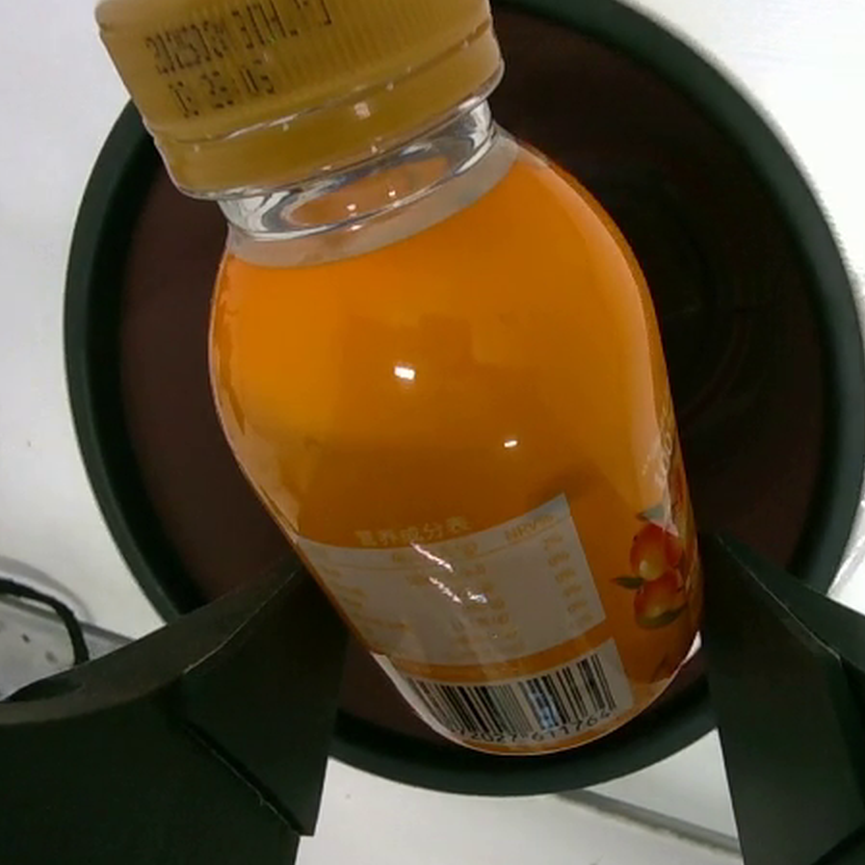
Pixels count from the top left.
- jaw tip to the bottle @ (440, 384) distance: 6.9 centimetres.
